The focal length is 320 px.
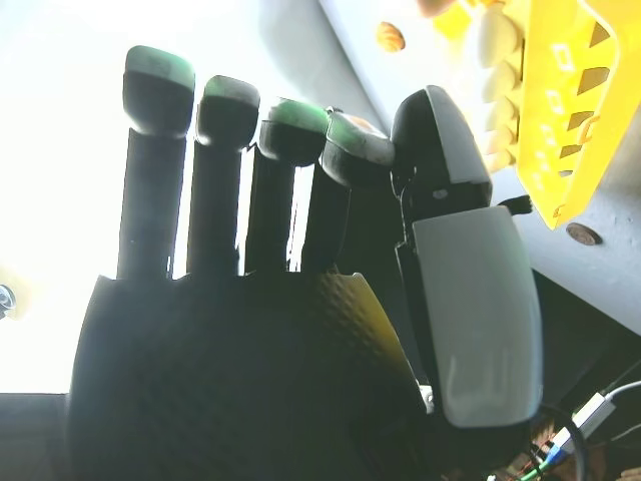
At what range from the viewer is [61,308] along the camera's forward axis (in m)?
0.458

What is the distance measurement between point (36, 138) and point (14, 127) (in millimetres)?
22

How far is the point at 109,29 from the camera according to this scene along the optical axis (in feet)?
1.162

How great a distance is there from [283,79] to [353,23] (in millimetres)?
129

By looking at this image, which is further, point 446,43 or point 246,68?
point 246,68

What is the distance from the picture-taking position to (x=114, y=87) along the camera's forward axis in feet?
1.245

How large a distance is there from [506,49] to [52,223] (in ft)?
1.792

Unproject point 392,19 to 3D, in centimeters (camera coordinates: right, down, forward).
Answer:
(7.9, -26.7, 35.8)

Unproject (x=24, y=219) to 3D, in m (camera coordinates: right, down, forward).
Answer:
(-0.379, -0.037, 0.384)

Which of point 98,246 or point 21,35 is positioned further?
point 98,246

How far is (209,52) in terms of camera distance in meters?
0.418

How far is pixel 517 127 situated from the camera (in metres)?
0.341

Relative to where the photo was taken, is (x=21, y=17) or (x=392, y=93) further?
(x=392, y=93)

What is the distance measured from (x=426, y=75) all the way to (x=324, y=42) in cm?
18.6

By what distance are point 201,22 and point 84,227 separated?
12.46 inches

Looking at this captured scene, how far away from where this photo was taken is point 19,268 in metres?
0.404

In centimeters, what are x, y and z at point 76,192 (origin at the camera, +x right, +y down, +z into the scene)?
(-32.4, -7.4, 40.3)

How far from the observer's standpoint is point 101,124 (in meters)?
0.388

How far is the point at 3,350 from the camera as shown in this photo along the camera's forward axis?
0.440m

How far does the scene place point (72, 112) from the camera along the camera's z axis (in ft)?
1.204

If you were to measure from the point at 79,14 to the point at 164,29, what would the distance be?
8.9cm
